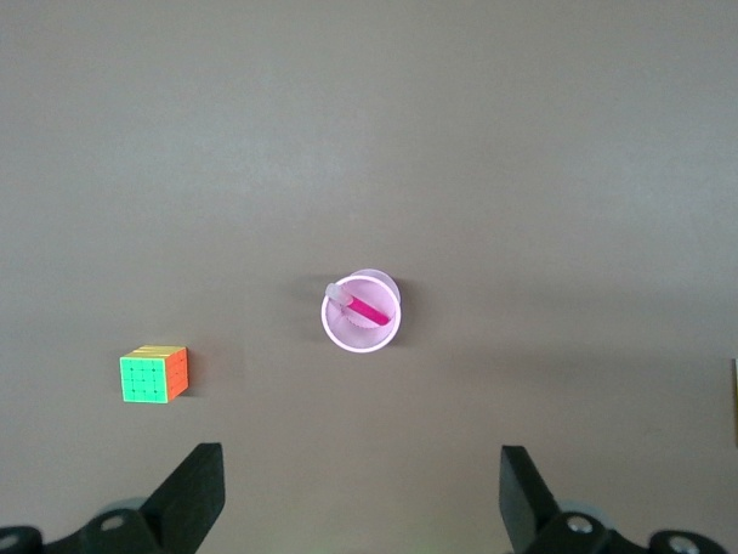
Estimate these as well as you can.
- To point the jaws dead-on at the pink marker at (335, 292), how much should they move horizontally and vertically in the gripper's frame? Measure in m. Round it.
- The gripper should go 0.05 m left and 0.03 m up.
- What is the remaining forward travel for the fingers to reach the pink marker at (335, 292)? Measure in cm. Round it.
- About 38 cm.
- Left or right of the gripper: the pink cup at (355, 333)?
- My answer: left.
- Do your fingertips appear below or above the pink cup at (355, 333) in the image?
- The fingertips appear below the pink cup at (355, 333) in the image.
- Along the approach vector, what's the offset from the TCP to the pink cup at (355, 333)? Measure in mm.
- 428 mm.
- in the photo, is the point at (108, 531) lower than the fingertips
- Yes.
